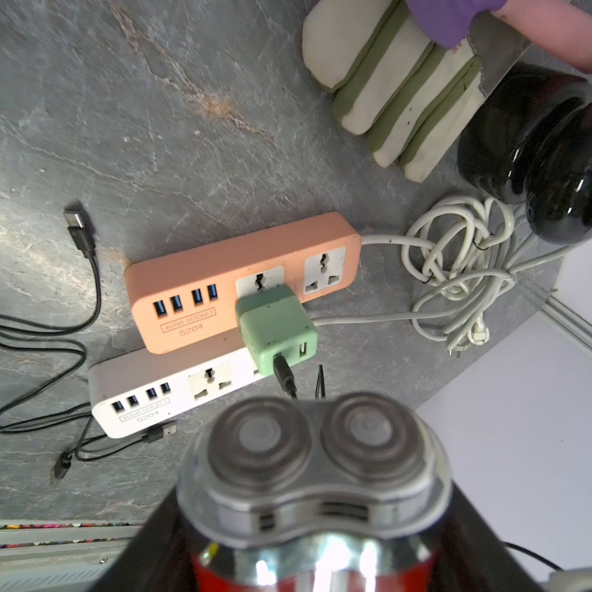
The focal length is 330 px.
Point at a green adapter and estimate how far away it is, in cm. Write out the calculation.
Position in the image: (276, 325)
Edges: (260, 293), (293, 364)
Size in pixels = sqrt((293 - 260)**2 + (364 - 293)**2) = 78 px
Physical size ~ 4.9 cm
Depth = focal length * physical size / size in pixels = 330 * 4.9 / 78 = 20.7 cm
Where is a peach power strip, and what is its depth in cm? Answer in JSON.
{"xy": [187, 288], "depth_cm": 19.5}
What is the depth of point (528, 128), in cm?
23.1
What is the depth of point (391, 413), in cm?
6.8
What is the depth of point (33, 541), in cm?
33.5
